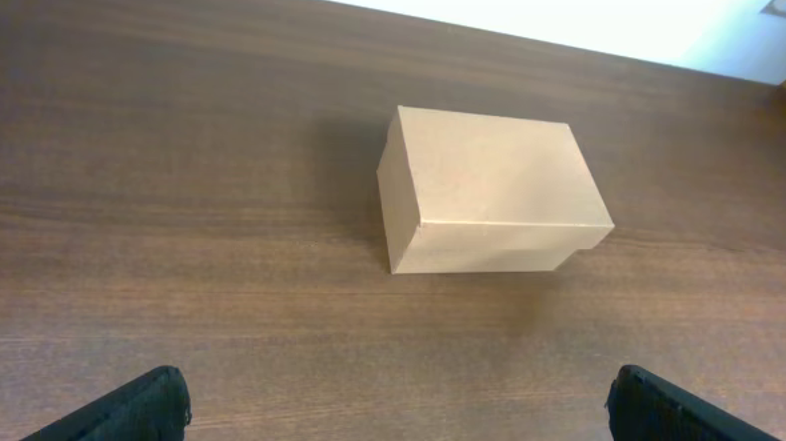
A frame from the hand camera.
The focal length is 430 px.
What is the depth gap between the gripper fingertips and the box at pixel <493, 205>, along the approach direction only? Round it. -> Roughly 28 centimetres.
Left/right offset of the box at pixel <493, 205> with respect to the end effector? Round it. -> 8 centimetres to the right.
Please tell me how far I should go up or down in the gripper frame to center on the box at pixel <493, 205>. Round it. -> 7 centimetres down.
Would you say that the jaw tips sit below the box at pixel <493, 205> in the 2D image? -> Yes.
